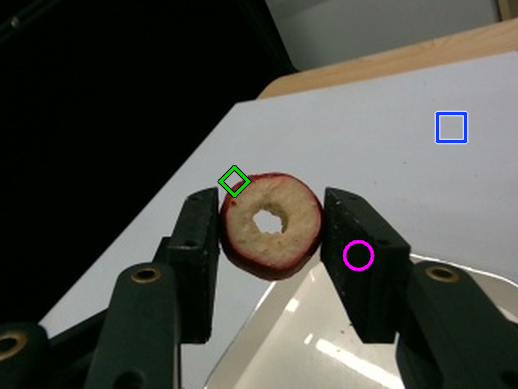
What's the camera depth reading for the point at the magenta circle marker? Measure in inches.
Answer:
3.1 inches
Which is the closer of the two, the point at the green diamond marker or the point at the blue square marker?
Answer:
the point at the blue square marker
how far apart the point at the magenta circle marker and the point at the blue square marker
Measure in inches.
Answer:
10.1 inches
